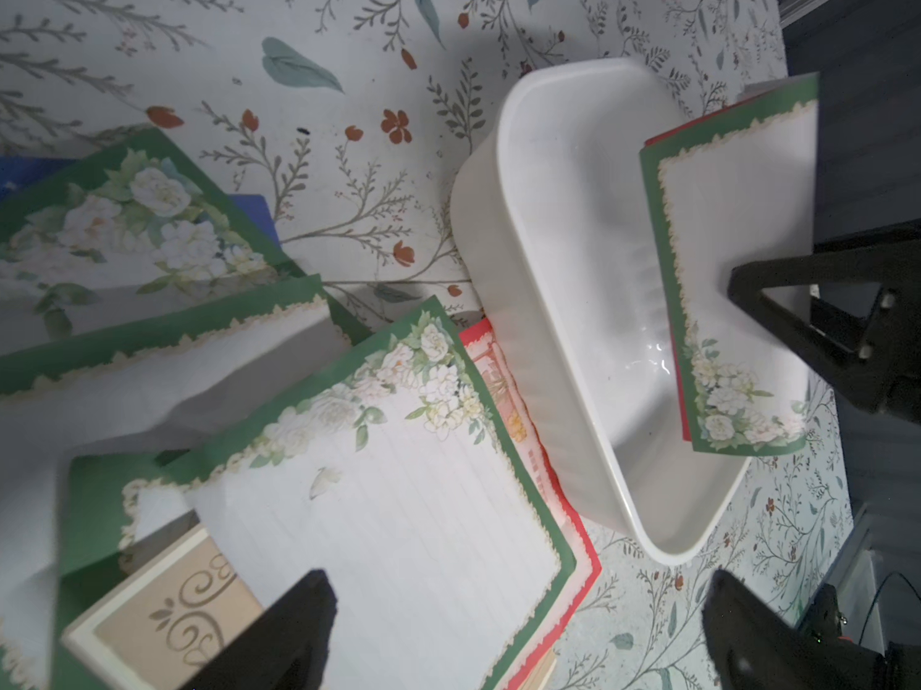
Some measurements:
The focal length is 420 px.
In the wrist camera image, what side-to-side and up-down translation aligns the tool tip with the red sheet at pixel (692, 125)? Measure in cm. Answer in a sentence.
The in-plane displacement between the gripper axis and the red sheet at pixel (692, 125) amounts to 8.0 centimeters to the right and 9.0 centimeters up.
Determine the axial distance between the fingertips and the red sheet at pixel (692, 125). Measure in cm. Answer in a sentence.
The along-axis distance from the fingertips to the red sheet at pixel (692, 125) works out to 15.2 centimeters.
